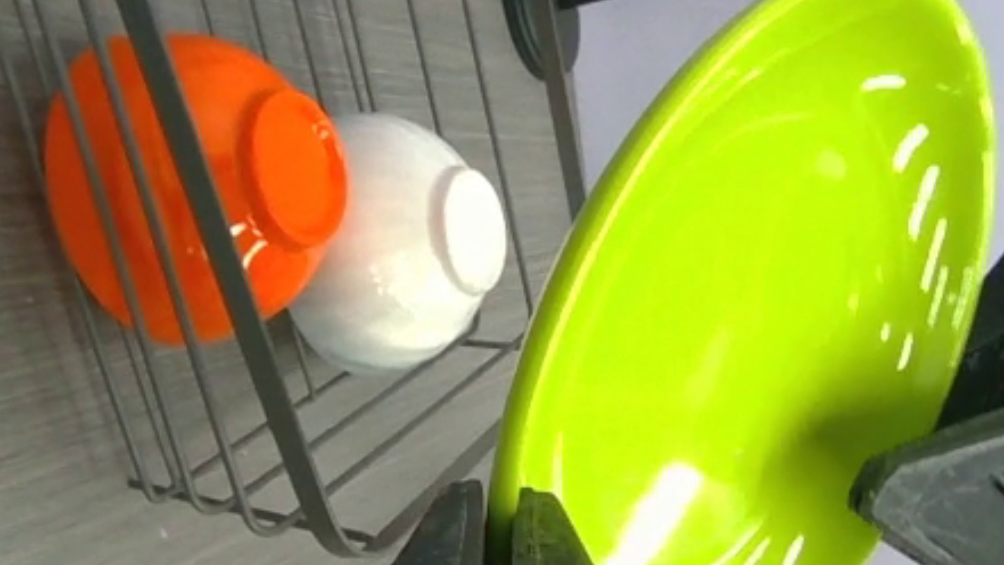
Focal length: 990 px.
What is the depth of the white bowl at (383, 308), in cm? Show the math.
Real size ≈ 10.6 cm
Edges: (377, 369), (434, 132)
Size in pixels = √((434 − 377)² + (369 − 132)²) = 244 px
Distance = focal length × real size ÷ size in pixels = 990 × 10.6 ÷ 244 = 43.0 cm
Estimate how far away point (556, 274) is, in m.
0.132
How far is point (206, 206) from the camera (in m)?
0.258
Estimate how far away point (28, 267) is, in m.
0.331
